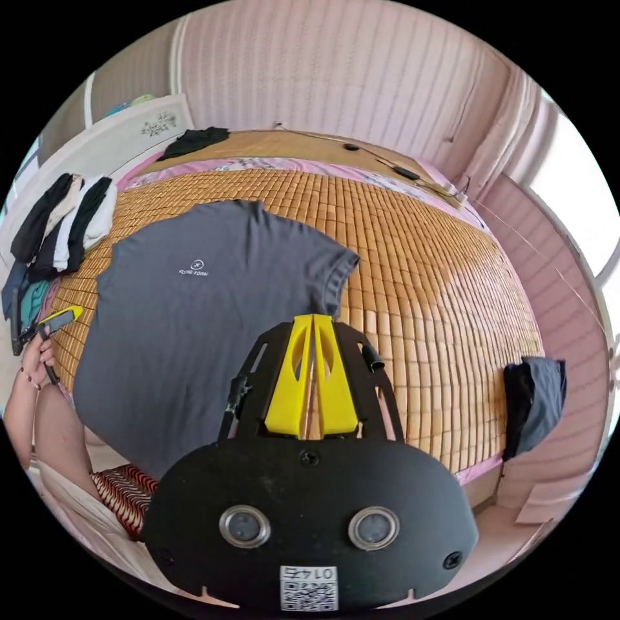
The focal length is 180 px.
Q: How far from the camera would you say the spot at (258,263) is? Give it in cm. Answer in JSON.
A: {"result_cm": 33.6}
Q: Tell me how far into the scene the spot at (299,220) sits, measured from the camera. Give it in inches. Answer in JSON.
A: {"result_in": 16.1}
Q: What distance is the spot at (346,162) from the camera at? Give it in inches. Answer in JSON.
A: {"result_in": 27.0}
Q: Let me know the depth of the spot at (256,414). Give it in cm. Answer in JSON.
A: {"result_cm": 6.1}
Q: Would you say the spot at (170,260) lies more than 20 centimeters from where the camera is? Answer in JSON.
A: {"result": true}
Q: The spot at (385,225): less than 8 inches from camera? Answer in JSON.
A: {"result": false}
